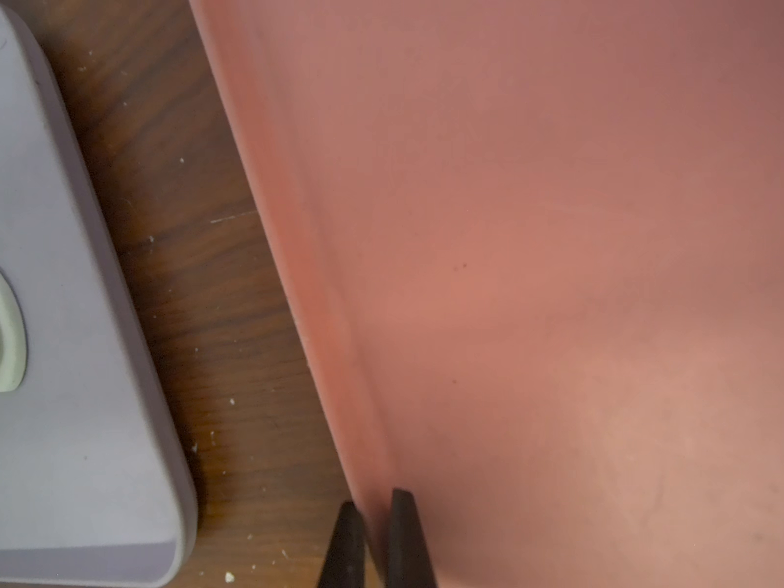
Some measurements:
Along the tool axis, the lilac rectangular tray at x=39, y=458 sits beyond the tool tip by 5 cm.
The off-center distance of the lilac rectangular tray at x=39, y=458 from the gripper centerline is 16 cm left.
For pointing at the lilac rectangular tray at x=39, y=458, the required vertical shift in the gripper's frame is down.
